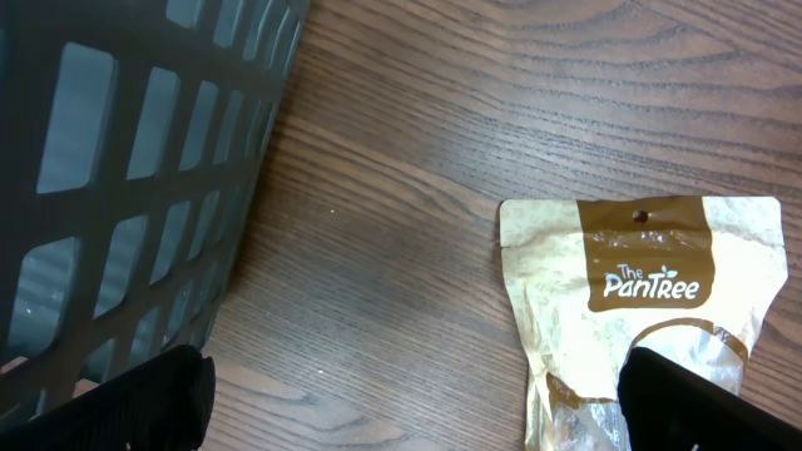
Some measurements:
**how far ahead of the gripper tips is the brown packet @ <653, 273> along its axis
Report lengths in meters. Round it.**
0.11 m or so.

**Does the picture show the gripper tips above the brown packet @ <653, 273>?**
No.

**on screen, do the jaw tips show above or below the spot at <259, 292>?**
In the 2D image, the jaw tips are below the spot at <259, 292>.

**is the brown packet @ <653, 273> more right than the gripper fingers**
yes

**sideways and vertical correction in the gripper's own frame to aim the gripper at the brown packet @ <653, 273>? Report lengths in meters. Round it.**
Move 0.13 m to the right and 0.05 m down.

